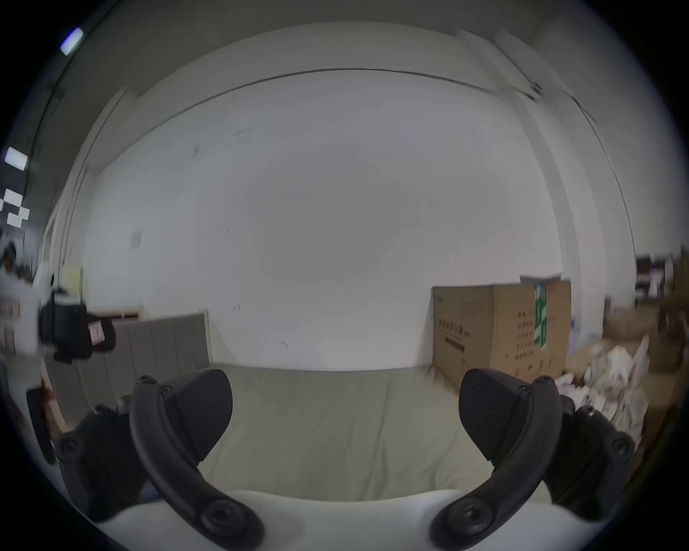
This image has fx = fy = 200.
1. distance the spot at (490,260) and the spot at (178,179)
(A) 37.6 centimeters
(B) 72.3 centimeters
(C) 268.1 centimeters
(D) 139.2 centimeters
(C) 268.1 centimeters
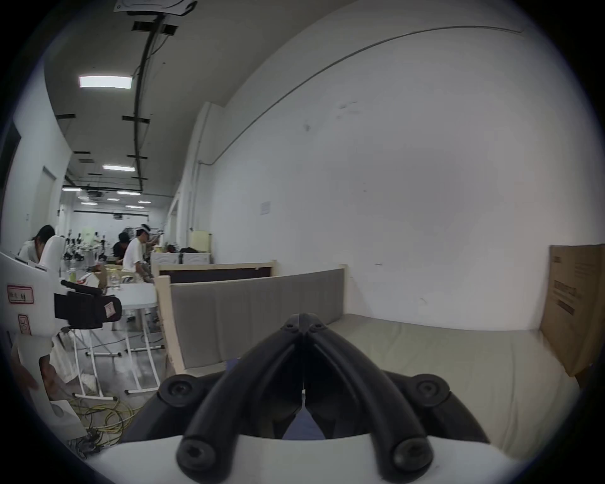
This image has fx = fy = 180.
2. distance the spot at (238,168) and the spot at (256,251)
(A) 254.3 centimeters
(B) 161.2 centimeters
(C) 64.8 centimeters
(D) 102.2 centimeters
(B) 161.2 centimeters
